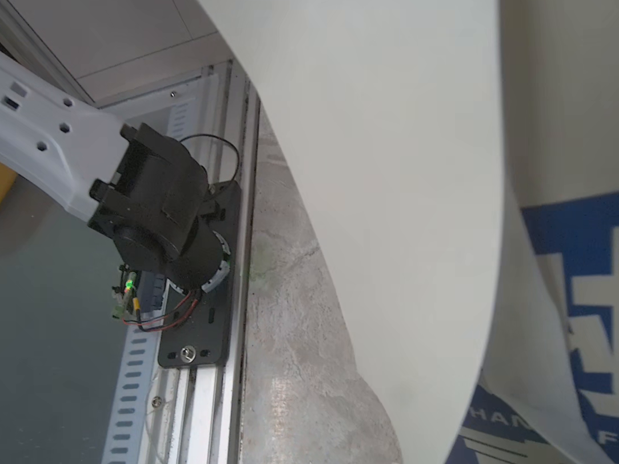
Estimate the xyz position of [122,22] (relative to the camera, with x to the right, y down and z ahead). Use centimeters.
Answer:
(-25.5, -25.9, 54.3)

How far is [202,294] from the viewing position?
380 millimetres

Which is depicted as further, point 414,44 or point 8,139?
point 8,139

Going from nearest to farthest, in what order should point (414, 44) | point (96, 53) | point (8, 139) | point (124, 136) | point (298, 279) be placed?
1. point (414, 44)
2. point (8, 139)
3. point (124, 136)
4. point (298, 279)
5. point (96, 53)

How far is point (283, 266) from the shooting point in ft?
1.270

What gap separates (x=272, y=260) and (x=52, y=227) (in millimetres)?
334

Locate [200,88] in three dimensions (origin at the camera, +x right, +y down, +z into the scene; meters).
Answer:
(-0.159, -0.187, 0.571)

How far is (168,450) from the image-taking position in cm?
31.6

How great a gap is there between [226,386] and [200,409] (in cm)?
3.0

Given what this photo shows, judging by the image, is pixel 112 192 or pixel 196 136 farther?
pixel 196 136

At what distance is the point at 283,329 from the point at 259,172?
191 mm

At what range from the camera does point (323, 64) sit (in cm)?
7.5

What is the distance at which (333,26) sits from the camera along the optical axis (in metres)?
0.071

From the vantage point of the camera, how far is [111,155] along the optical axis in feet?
0.863

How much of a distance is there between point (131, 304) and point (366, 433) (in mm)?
270

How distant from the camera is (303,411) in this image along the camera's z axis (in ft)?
1.010

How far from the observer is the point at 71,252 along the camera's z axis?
0.476 meters
